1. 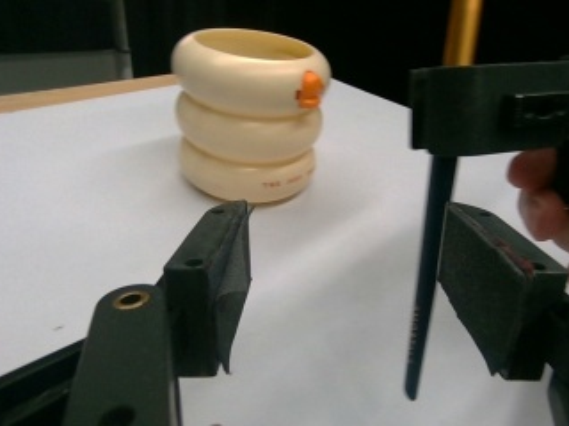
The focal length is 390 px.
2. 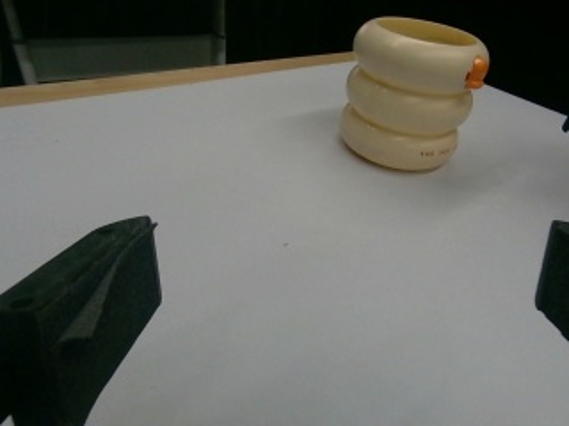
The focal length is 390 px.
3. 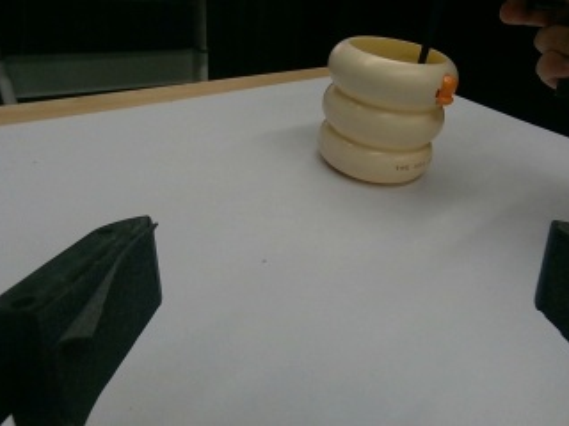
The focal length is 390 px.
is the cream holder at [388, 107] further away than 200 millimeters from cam Yes.
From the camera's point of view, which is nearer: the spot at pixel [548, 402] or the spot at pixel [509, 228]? The spot at pixel [548, 402].
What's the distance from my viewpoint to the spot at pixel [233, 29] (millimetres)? Approx. 1805 millimeters.
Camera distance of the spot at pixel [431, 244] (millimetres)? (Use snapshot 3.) Approx. 266 millimeters.
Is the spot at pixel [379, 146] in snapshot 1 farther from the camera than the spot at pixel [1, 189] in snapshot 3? Yes.
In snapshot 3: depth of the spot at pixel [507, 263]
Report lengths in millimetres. Approx. 256 millimeters.
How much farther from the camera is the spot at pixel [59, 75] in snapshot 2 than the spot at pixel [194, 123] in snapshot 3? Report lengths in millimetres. 1130 millimeters.
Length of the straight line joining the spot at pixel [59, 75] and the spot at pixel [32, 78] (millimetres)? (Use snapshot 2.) Approx. 103 millimeters.
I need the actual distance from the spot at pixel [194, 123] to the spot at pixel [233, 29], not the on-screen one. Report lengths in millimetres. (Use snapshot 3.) Approx. 1617 millimeters.
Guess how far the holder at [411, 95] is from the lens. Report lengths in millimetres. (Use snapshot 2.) Approx. 276 millimeters.
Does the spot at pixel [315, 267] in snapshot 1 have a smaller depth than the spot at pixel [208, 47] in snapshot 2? Yes.
